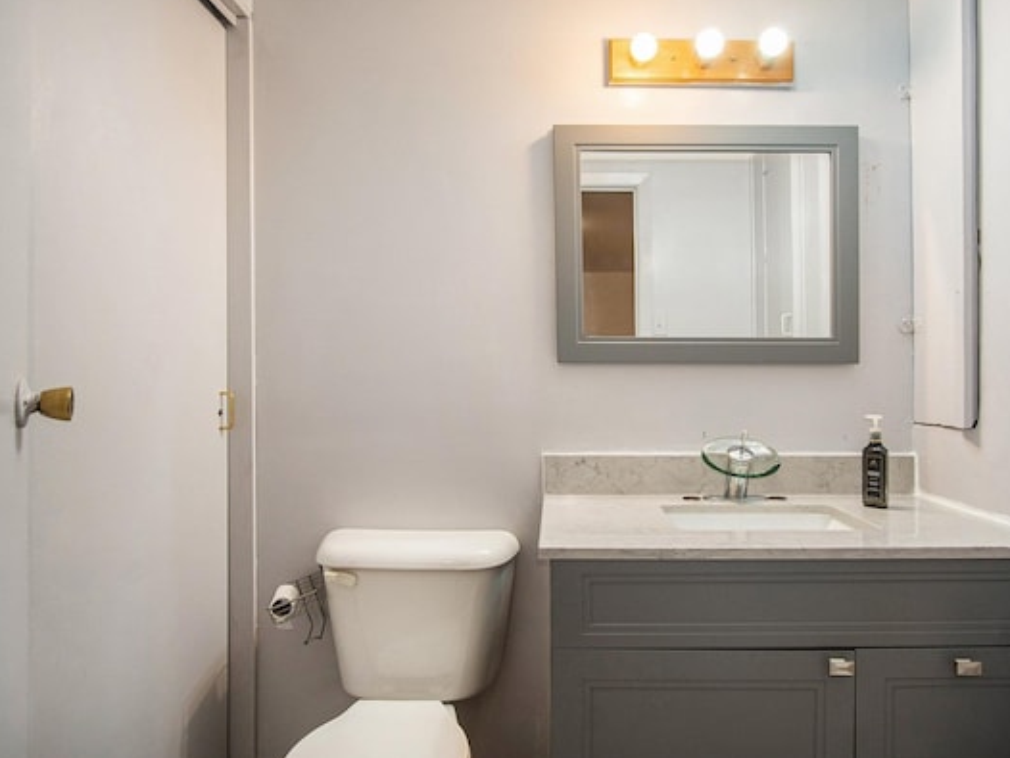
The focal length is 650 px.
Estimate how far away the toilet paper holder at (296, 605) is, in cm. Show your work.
Edges: (305, 574), (305, 645)
True size ≈ 18.8 cm
Size in pixels = 645 - 574 = 71 px
Distance = focal length × true size / size in pixels = 650 × 18.8 / 71 = 172.1 cm
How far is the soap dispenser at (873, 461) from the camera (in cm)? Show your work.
Edges: (875, 414), (874, 507)
True size ≈ 23.2 cm
Size in pixels = √((875 - 874)² + (507 - 414)²) = 93 px
Distance = focal length × true size / size in pixels = 650 × 23.2 / 93 = 162.2 cm
